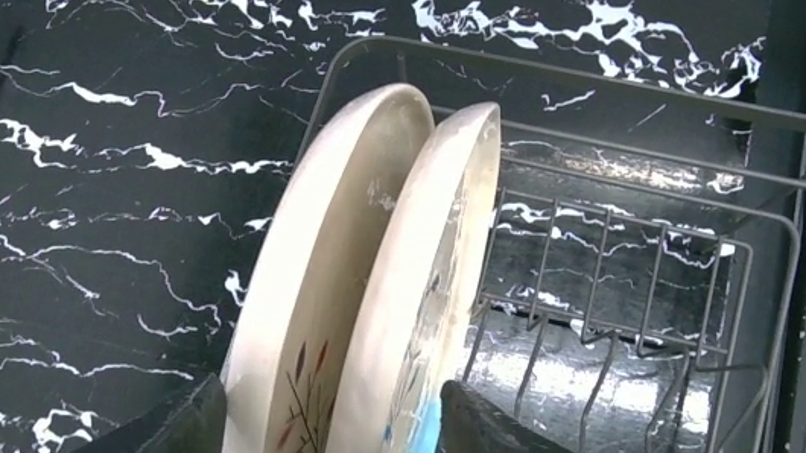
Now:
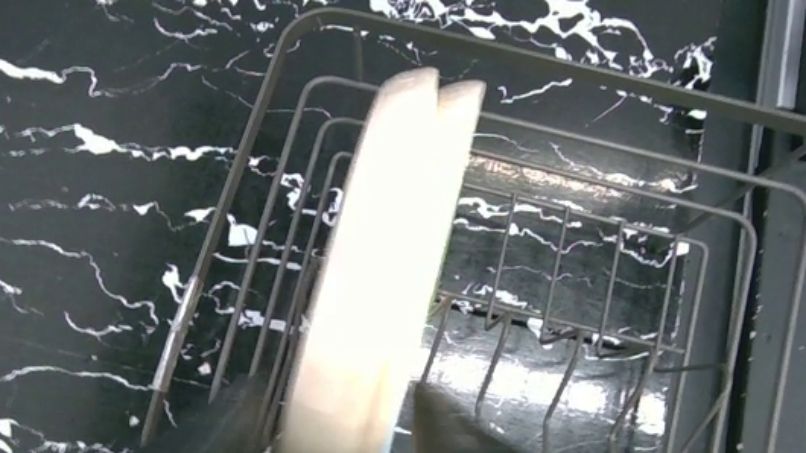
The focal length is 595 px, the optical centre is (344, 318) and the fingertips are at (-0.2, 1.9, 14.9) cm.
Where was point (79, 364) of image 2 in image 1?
[151, 362]
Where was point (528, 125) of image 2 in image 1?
[566, 136]
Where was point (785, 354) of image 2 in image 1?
out of view
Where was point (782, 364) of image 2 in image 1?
out of view
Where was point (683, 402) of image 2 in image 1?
[725, 401]
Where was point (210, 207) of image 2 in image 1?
[267, 217]
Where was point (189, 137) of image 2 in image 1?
[248, 152]
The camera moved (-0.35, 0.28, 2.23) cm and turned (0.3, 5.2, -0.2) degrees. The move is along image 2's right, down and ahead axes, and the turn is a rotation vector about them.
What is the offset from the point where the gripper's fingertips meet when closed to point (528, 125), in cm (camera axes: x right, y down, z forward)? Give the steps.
In image 1: (566, 136)
Lens distortion: small
With the camera's turn undone = (566, 136) rotated by (-0.3, -5.2, 0.2) degrees = (507, 145)
Disparity in x = 507 - 528 = -21 px
Pixels from centre = 507 - 344 = 163 px
Depth = (focal length · move right - pixels from centre · move ahead) / disparity = (595 · (-0.35) - 163 · 2.23) / (-21) = (-208.25 - 363.49) / (-21) = -571.74 / (-21) = 27.2 cm
Right of the camera = (x - centre x) · depth / focal length = (528 - 344) · 27.2 / 595 = 8.4 cm
Down from the camera = (y - centre y) · depth / focal length = (125 - 318) · 27.2 / 595 = -8.8 cm
Offset = (right, down, depth) - fingertips = (8.4, -8.8, 27.2) - (-0.2, 1.9, 14.9) = (8.6, -10.7, 12.3) cm
Would the fingertips close on that exact spot? no
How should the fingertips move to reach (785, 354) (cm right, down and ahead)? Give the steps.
In image 1: out of view, so can't triangulate
Depth ≈ 25.9 cm
Right of the camera ≈ 19.5 cm
Down from the camera ≈ 1.6 cm
Offset = (right, down, depth) - fingertips = (19.5, 1.6, 25.9) - (-0.2, 1.9, 14.9) = (19.7, -0.3, 11.0) cm
Would the fingertips close on that exact spot? no
